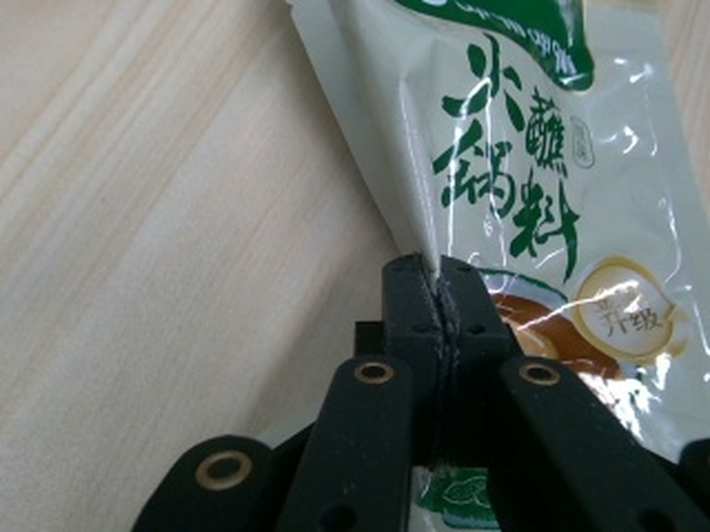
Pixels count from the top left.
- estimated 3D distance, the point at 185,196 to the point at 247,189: 0.015 m.
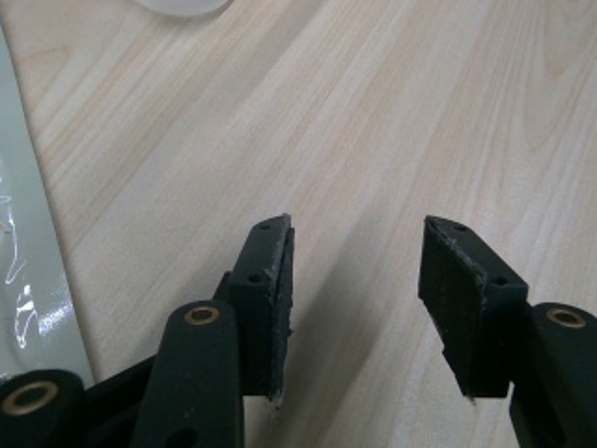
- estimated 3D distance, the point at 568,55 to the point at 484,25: 0.041 m.
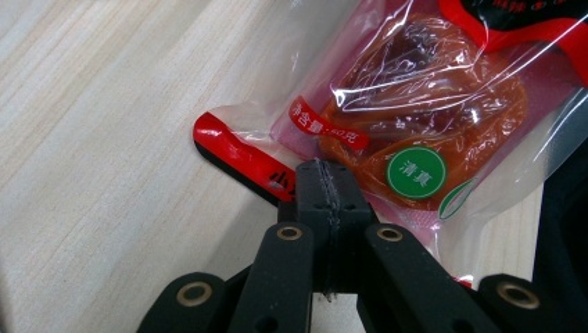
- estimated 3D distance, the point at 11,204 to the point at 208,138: 0.065 m.
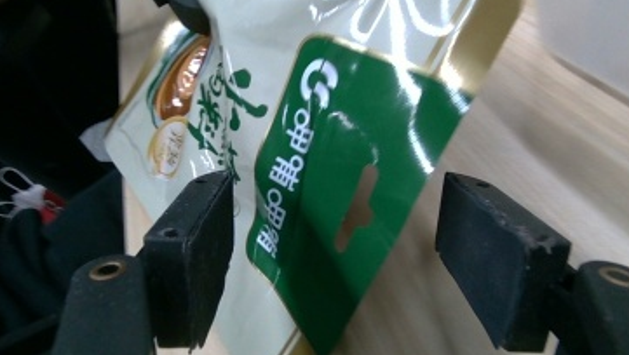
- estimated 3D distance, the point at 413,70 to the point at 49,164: 0.412 m.
